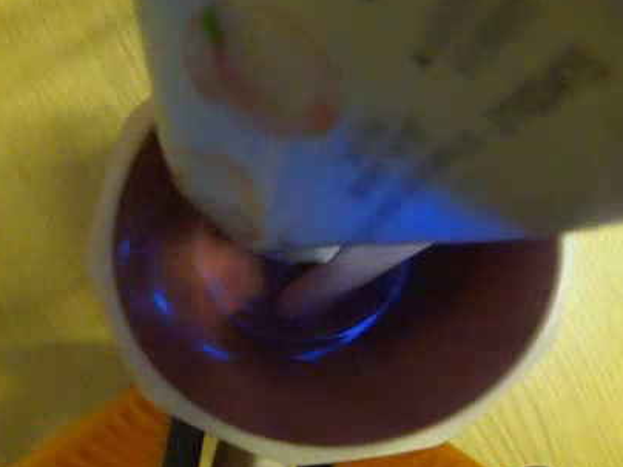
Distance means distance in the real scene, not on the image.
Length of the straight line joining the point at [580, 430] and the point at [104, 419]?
It's about 20.9 centimeters.
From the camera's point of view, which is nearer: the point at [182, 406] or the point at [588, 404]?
Looks like the point at [182, 406].
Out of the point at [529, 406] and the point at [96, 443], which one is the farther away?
Farther: the point at [529, 406]
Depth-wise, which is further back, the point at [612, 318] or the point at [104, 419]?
The point at [612, 318] is further away.
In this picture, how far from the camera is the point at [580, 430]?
Depth: 19.6 centimeters.
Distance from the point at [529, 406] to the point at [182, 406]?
Roughly 16.9 centimeters.
